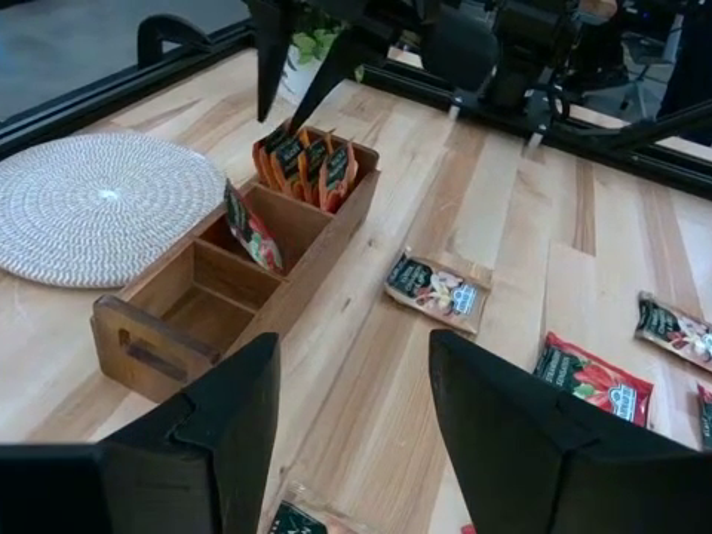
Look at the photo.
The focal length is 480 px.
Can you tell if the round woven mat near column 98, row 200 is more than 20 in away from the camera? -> no
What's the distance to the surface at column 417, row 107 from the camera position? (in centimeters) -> 66.5
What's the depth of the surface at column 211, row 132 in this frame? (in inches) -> 19.5
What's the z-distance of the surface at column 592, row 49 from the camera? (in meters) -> 0.597
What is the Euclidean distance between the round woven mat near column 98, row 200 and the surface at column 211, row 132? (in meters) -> 0.166
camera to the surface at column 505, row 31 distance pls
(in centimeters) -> 56.8
